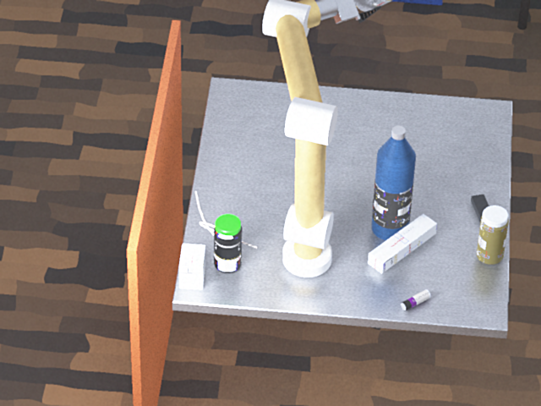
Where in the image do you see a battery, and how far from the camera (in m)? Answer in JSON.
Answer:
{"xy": [415, 299], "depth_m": 4.698}

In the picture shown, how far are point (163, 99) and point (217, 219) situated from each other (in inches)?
15.22

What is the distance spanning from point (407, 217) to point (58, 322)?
115.8 cm

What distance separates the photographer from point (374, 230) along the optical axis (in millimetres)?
4860

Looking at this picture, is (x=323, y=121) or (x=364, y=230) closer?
(x=323, y=121)

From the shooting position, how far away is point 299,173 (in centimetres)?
455.8

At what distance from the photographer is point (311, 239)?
468.9 centimetres

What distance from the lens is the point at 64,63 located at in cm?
624.4

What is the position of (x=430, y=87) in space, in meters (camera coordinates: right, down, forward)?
(0.474, -0.341, 6.205)

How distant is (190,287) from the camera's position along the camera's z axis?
4729 millimetres

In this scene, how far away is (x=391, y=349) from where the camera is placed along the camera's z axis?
548.7 centimetres

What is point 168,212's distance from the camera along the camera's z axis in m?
5.224

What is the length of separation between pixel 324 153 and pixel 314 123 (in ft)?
0.382

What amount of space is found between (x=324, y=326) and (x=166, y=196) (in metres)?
0.651

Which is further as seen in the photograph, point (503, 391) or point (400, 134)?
point (503, 391)

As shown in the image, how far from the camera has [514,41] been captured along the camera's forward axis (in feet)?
20.855

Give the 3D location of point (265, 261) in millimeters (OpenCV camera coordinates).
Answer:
(-13, 134, 4797)

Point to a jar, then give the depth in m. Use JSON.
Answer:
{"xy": [492, 235], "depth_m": 4.731}
